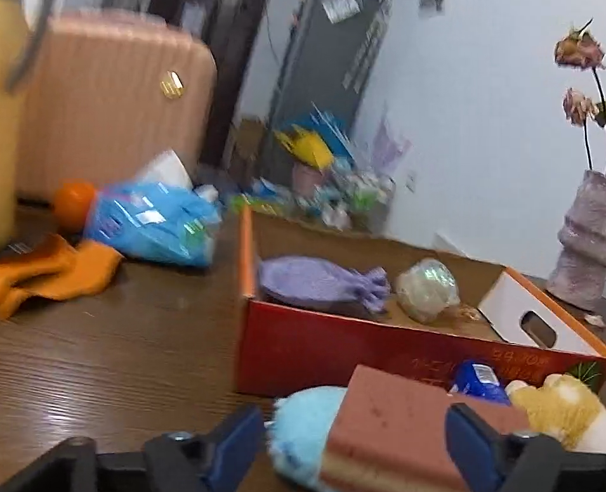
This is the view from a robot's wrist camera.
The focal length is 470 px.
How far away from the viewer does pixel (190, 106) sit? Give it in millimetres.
about 548mm

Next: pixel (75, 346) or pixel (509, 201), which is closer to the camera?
pixel (75, 346)

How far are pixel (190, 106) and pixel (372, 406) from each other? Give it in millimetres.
about 449mm

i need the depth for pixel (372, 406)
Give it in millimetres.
about 214mm

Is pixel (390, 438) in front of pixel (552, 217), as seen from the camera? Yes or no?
yes

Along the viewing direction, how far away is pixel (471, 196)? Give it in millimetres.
about 1579mm

